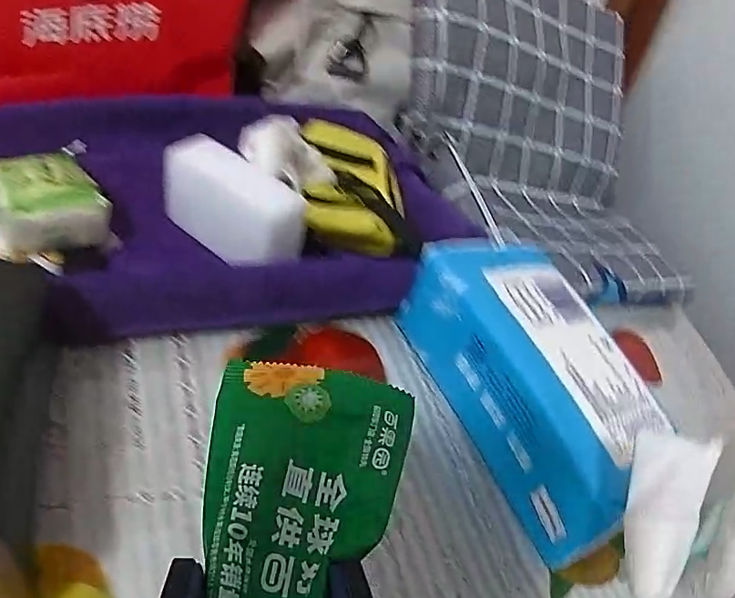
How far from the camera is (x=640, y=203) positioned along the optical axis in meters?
0.680

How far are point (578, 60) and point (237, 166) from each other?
379 millimetres

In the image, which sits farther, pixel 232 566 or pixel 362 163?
pixel 362 163

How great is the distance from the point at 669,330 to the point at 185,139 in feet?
1.412

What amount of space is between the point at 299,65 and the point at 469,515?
1.224ft

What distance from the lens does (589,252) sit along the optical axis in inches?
16.96

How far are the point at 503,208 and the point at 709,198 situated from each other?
1.148 feet

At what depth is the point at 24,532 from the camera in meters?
0.144

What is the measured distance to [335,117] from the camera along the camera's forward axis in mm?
439

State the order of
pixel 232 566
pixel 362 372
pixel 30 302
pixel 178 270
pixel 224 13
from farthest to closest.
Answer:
1. pixel 224 13
2. pixel 362 372
3. pixel 178 270
4. pixel 30 302
5. pixel 232 566

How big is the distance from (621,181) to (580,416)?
1.923ft

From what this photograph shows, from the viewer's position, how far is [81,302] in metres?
0.220

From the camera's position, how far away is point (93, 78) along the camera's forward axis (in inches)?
14.36

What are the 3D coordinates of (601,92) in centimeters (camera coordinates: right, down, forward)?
(24.1, -21.9, 51.0)

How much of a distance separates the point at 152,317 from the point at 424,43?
29.2 centimetres

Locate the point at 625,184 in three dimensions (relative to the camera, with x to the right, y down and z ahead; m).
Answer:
(0.352, -0.171, 0.700)

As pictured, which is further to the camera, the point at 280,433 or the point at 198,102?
the point at 198,102

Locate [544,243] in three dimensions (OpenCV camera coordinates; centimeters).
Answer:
(13.3, -4.6, 41.0)

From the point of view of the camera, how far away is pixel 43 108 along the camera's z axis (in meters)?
0.335

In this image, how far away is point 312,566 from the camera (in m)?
0.114

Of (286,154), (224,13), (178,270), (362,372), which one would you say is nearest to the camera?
(178,270)

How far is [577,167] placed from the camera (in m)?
0.519

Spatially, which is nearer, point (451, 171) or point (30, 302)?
point (30, 302)
